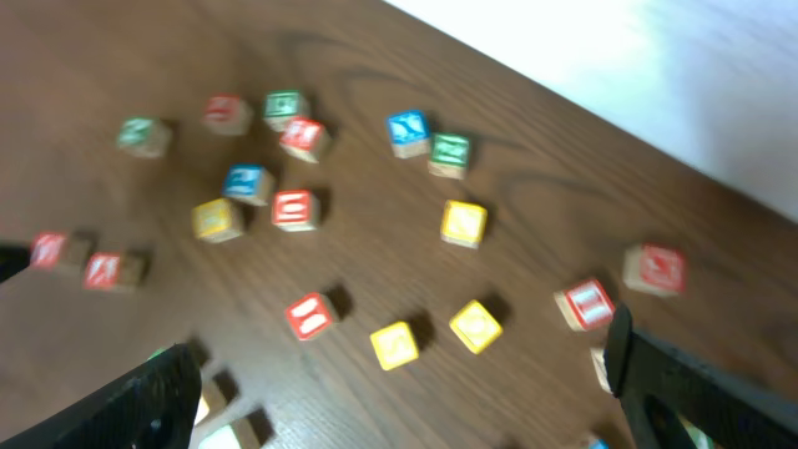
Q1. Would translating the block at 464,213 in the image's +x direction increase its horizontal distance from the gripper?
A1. yes

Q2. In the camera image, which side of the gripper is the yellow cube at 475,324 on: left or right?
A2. right

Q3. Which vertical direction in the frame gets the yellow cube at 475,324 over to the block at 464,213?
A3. up

